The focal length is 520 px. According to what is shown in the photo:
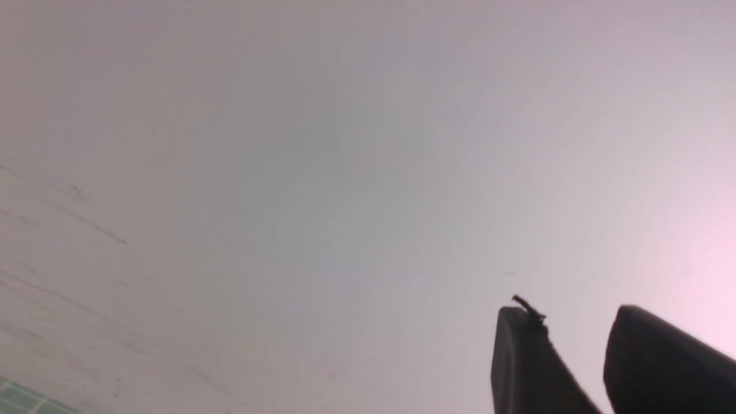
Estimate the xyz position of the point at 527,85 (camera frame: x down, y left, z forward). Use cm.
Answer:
(-11.6, -14.2, 47.3)

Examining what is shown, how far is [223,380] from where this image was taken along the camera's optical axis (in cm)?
59.7

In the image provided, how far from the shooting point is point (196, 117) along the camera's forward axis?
1.569 feet

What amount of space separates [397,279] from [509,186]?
150 mm

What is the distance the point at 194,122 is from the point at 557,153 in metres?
0.343

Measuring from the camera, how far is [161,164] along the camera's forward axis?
496 millimetres

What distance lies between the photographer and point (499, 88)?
1.555 ft

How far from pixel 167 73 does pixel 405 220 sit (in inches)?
10.22

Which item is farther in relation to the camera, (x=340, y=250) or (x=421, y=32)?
(x=340, y=250)

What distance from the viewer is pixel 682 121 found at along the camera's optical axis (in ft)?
1.605

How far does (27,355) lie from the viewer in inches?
22.68

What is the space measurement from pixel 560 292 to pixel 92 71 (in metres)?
0.509

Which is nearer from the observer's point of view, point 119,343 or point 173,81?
point 173,81

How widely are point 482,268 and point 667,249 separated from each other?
0.194 metres

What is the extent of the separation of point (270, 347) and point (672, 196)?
44.9 cm

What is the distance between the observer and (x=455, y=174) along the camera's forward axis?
507 millimetres

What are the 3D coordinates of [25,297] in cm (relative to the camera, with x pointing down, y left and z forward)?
(8.9, 36.5, 54.9)

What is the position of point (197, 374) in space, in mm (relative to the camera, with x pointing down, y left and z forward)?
(183, 198, 592)

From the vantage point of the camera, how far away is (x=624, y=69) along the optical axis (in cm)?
46.8

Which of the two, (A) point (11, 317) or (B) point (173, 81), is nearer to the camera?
(B) point (173, 81)

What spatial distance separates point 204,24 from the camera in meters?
0.446
